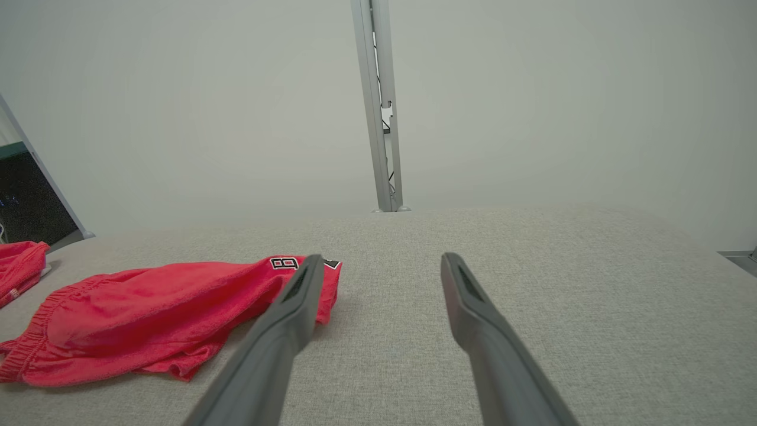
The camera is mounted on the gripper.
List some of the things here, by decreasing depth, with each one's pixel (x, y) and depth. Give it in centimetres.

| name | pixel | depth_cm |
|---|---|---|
| metal profile post | [384, 34] | 59.4 |
| metal profile post | [362, 19] | 58.1 |

